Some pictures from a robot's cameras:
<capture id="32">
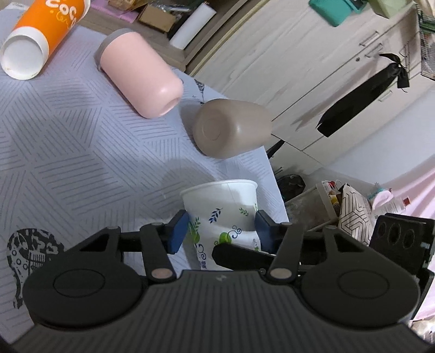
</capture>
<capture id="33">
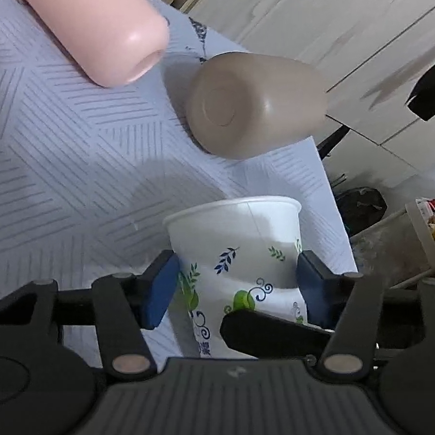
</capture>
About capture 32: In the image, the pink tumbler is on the left.
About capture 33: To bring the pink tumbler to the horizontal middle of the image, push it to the right.
